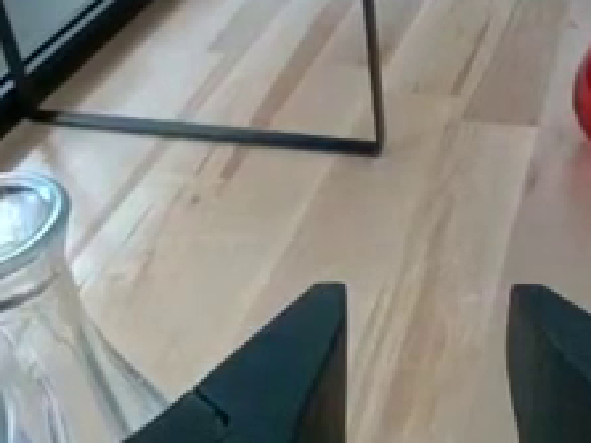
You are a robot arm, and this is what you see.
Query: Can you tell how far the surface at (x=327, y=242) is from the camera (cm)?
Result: Approximately 36.5 cm
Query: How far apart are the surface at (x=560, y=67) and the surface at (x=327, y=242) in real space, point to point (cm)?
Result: Approximately 18.0 cm
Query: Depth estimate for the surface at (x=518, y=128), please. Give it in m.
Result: Approximately 0.411 m
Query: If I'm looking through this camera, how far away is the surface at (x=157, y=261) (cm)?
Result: Approximately 37.2 cm
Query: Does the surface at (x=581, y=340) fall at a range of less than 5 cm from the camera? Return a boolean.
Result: False
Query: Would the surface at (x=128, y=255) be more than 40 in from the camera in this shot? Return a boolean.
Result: False
